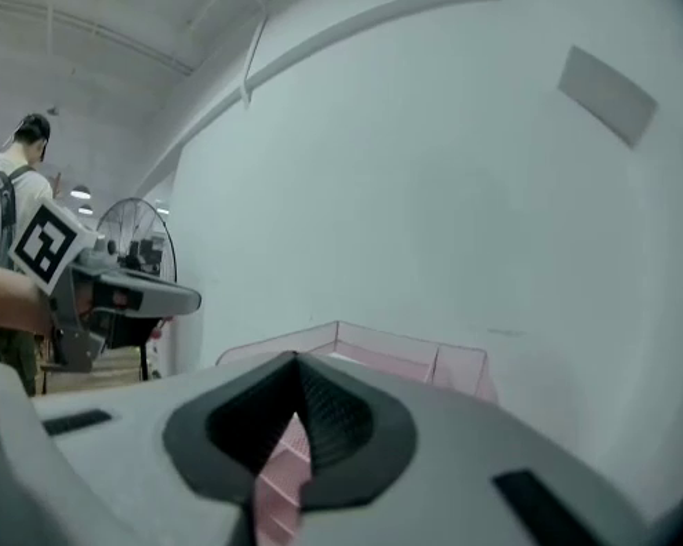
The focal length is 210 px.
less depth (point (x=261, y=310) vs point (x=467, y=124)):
point (x=467, y=124)
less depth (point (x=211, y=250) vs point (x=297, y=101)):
point (x=297, y=101)
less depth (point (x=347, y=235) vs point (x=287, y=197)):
point (x=347, y=235)
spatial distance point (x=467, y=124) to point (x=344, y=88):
422mm
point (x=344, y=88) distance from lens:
550mm
